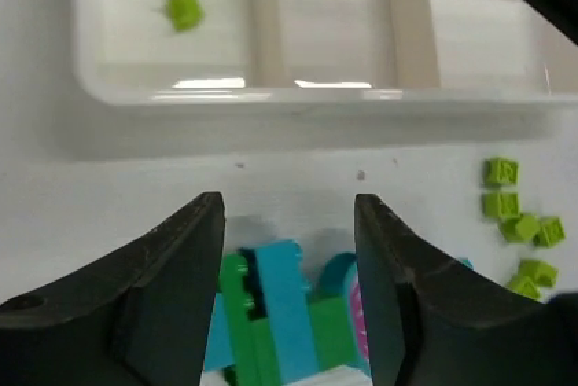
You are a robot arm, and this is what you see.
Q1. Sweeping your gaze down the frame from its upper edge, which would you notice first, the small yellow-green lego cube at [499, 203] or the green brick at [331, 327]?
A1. the small yellow-green lego cube

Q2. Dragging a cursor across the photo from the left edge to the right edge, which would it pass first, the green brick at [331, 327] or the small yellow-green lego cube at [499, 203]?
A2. the green brick

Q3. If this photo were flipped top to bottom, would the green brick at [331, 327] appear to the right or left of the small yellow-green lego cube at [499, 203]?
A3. left

